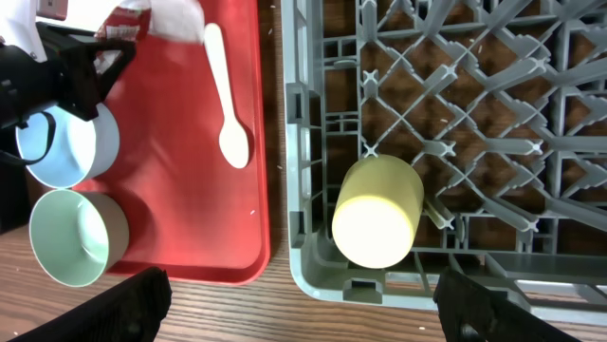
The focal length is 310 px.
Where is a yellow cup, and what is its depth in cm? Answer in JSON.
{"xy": [377, 209], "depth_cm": 20.9}
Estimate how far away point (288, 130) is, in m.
0.228
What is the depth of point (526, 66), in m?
0.203
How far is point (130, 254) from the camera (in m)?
0.398
